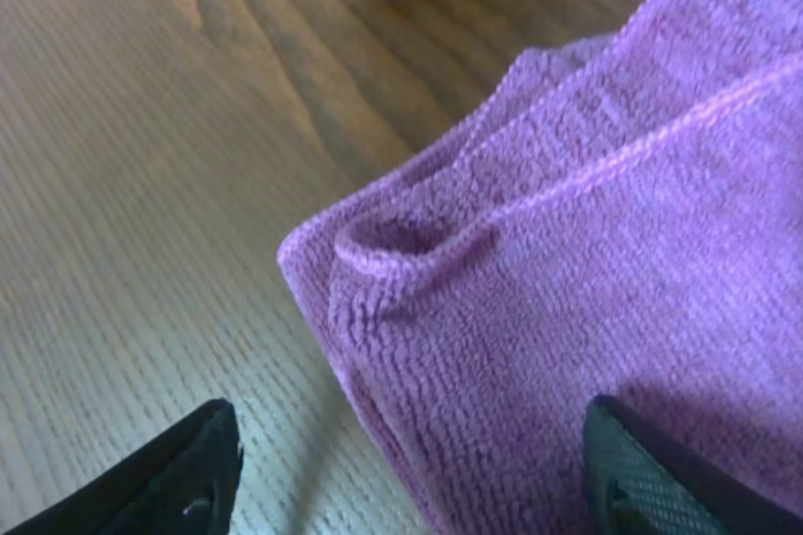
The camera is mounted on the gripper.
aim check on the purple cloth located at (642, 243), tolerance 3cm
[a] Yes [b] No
b
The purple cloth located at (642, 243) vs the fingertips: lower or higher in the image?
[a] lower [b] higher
b
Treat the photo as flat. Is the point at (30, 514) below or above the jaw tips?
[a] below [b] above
a
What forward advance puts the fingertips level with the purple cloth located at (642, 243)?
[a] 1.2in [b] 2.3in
a
